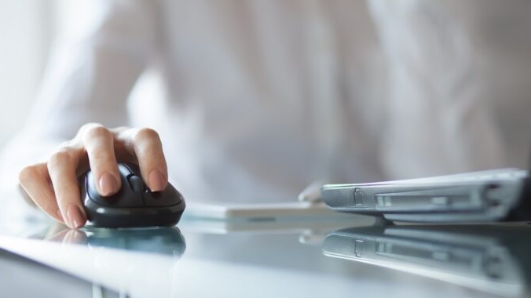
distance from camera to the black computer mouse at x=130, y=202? 21.0 in
